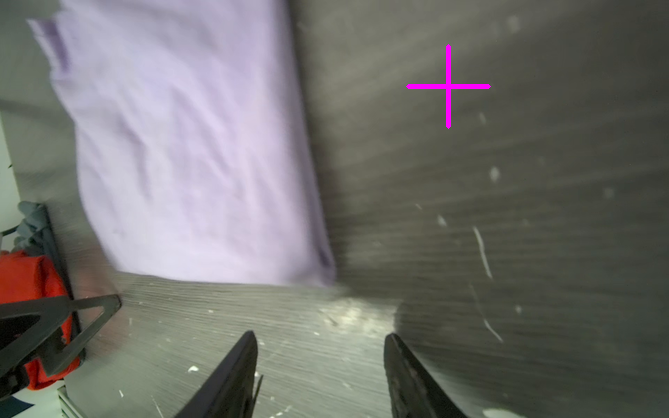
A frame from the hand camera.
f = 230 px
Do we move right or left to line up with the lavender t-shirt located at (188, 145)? Left.
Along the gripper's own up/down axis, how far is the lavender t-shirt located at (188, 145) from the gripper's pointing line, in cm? 6.3cm up.
